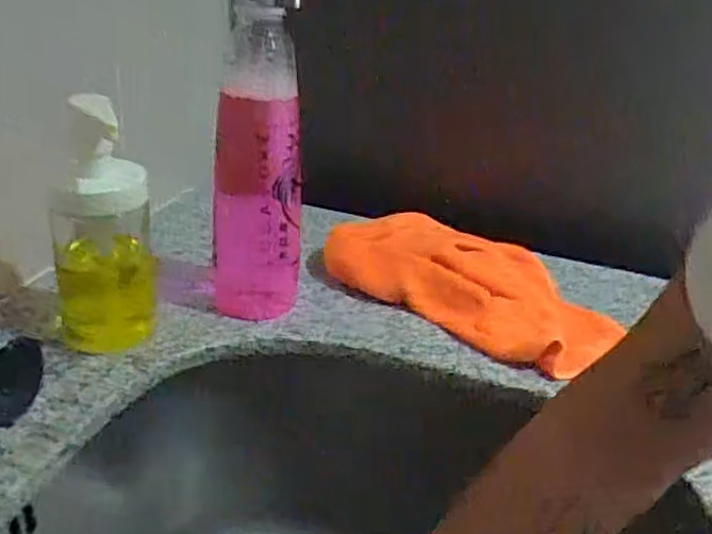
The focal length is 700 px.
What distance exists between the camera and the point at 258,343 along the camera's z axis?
0.486 metres

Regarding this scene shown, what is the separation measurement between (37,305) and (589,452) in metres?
0.382

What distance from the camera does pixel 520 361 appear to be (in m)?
0.480

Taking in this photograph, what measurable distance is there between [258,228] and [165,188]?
296 millimetres

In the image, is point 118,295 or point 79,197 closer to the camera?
point 79,197

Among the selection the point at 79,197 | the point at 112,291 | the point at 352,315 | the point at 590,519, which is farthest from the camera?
the point at 352,315

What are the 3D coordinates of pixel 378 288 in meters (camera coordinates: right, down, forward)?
(0.017, 0.017, 0.540)

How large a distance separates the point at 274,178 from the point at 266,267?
6.8 centimetres

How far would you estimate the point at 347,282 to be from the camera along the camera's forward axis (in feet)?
1.828

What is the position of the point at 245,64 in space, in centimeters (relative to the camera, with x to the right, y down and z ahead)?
(-7.1, -13.1, 45.3)

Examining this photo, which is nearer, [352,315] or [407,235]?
[352,315]

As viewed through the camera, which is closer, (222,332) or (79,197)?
(79,197)

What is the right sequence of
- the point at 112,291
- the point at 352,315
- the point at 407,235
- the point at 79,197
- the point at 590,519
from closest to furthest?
the point at 590,519
the point at 79,197
the point at 112,291
the point at 352,315
the point at 407,235

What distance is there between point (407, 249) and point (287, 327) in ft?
0.405

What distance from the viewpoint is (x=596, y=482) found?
34.2cm

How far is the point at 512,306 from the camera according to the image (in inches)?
20.71

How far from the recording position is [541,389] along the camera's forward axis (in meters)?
0.461

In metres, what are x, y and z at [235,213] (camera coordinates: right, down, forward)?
(-0.079, -0.035, 0.462)

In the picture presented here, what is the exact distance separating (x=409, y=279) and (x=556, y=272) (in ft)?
0.535

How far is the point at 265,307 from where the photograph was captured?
51.7cm

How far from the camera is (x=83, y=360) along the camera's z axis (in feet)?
1.459

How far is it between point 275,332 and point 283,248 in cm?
5.9

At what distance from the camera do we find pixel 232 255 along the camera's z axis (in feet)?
1.594
